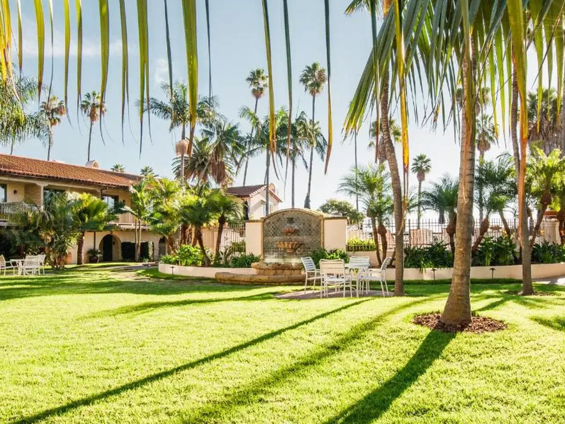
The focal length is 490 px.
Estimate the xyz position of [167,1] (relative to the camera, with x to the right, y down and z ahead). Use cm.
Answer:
(-23, -41, 99)

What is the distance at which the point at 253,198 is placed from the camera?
43.6 m

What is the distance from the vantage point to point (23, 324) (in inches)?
297

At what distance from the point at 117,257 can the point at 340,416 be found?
3033cm

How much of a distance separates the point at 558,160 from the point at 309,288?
42.2ft

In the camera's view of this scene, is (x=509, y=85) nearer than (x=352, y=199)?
Yes

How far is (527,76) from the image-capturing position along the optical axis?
112 centimetres

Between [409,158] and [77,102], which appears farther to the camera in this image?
[409,158]

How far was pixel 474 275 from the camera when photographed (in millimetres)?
18632

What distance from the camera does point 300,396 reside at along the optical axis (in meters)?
4.60

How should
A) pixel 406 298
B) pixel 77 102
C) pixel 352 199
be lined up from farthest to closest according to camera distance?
pixel 352 199, pixel 406 298, pixel 77 102

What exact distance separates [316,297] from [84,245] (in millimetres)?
20792

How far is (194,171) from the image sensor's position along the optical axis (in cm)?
4121

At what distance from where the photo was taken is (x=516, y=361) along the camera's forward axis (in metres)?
5.72

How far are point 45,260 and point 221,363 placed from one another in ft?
70.1

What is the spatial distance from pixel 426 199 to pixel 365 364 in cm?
1747

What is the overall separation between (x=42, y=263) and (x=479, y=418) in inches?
777

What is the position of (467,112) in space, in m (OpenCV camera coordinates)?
(0.54, -0.28, 1.55)

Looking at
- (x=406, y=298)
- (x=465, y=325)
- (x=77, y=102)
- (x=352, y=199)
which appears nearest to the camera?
(x=77, y=102)

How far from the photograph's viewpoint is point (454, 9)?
175cm

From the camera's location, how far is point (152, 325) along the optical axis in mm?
7633

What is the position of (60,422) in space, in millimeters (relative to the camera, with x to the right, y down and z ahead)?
(-1839, 1738, 3735)

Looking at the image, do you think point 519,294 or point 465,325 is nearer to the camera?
point 465,325
